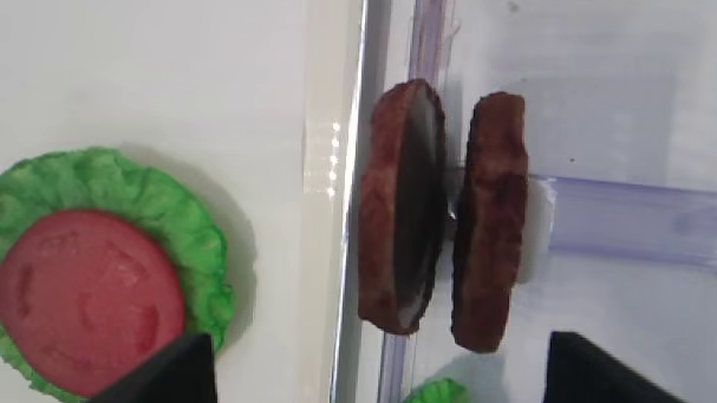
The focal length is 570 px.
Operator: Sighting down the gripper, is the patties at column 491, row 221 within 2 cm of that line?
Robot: nope
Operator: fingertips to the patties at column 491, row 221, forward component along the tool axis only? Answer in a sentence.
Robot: The gripper's remaining advance to be level with the patties at column 491, row 221 is 5.4 cm.
